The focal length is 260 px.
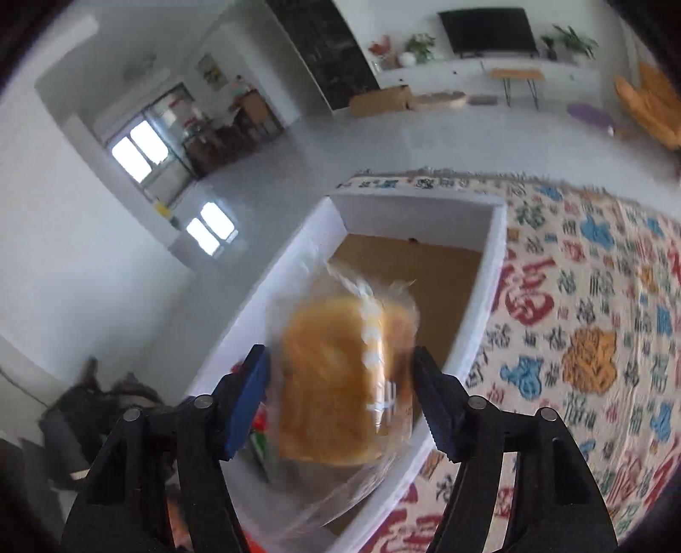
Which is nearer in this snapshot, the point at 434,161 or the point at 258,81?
the point at 434,161

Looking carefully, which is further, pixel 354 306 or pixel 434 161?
pixel 434 161

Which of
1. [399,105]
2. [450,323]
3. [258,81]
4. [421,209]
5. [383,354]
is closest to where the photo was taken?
[383,354]

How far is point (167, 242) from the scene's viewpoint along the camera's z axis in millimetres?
2670

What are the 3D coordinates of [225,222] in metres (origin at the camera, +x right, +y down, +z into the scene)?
(-1.100, -0.587, 2.387)

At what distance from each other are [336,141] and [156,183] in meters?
3.265

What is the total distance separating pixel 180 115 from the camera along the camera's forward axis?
341.3cm

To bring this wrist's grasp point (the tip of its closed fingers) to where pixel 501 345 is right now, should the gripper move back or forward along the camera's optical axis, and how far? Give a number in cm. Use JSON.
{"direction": "forward", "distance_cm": 15.4}

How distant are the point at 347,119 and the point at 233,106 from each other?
2.022m

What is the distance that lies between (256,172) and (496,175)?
9.931 ft

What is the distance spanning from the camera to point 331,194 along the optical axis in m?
0.469

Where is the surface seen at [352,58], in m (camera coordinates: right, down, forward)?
(0.164, -2.463, 2.113)

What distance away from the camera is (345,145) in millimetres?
2241

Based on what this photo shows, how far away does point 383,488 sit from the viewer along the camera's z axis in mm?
168

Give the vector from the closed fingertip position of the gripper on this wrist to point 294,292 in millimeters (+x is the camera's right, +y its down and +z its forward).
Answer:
(-72, -18, 308)

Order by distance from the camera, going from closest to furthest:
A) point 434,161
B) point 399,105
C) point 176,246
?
point 434,161
point 399,105
point 176,246

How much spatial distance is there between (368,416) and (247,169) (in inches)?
145.56

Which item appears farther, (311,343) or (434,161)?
(434,161)

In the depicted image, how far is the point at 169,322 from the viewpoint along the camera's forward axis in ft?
5.880

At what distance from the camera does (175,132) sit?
11.390ft

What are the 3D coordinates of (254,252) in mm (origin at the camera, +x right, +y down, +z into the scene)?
(-586, -211, 1799)

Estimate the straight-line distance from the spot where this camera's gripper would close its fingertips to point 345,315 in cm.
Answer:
3.6

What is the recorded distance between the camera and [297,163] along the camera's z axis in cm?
248.3

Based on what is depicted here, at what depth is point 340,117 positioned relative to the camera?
9.445 ft

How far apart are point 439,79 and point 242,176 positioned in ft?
8.616

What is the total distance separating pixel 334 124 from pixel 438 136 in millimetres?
1568

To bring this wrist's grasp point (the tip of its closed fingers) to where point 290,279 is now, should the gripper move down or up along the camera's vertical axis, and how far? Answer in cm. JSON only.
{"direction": "up", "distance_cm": 4.0}
